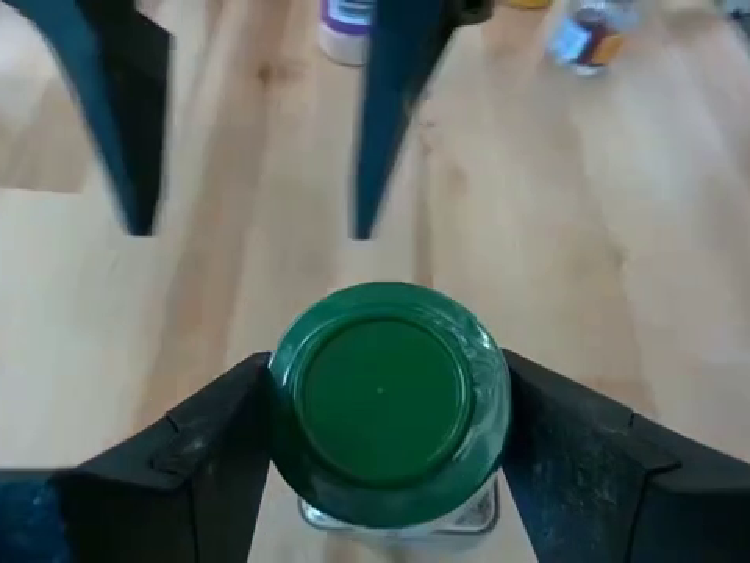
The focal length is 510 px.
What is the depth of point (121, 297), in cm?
22.0
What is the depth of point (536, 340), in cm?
21.9
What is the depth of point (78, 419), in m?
0.192
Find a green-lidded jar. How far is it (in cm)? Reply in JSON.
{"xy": [391, 374], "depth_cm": 8.8}
